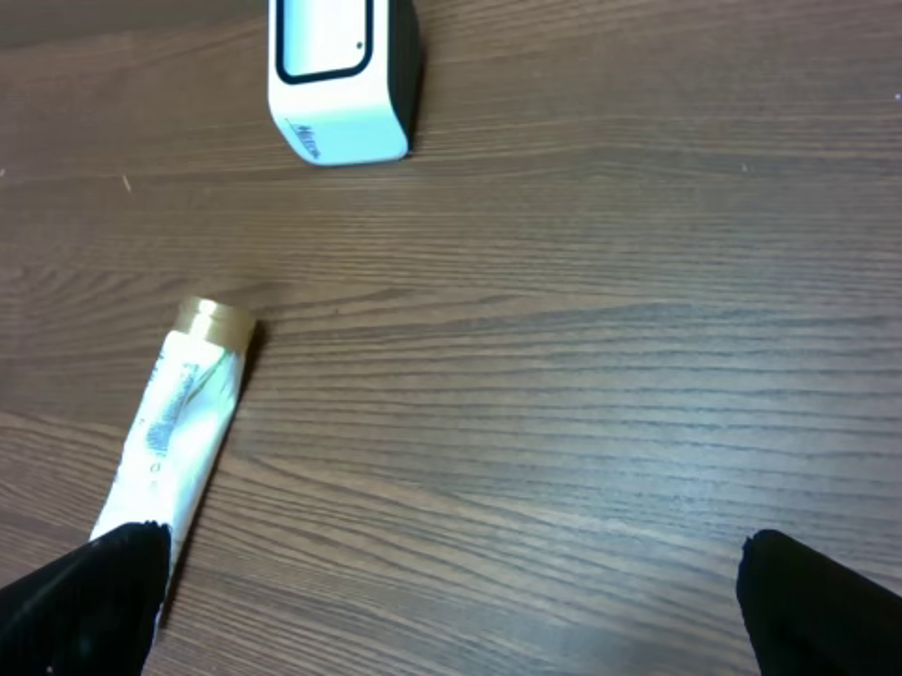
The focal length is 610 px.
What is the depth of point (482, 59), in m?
0.437
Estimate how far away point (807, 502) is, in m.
0.287
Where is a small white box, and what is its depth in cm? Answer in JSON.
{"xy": [348, 59], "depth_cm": 38.4}
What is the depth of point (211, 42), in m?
0.546
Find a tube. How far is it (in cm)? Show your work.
Location: (192, 391)
Edge pixels: (136, 415), (219, 446)
Apparent size = sqrt((219 - 136)^2 + (446 - 415)^2) = 89 px
Real size ≈ 5.7 cm
Distance from the camera = focal length * real size / apparent size = 610 * 5.7 / 89 = 39.1 cm
